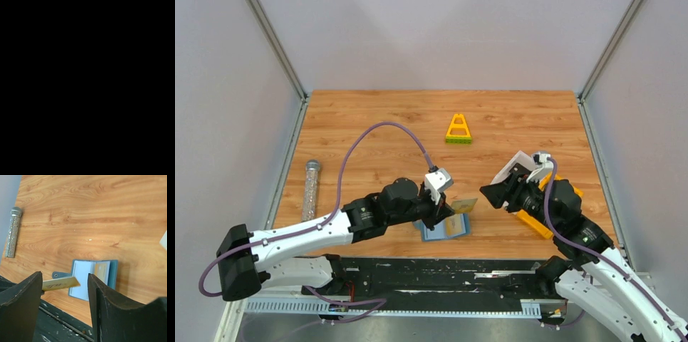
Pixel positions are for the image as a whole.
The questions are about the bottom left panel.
In a straight line, how far is the gold credit card at <61, 284> from the fingertips (centimeters)?
=> about 7.4 cm
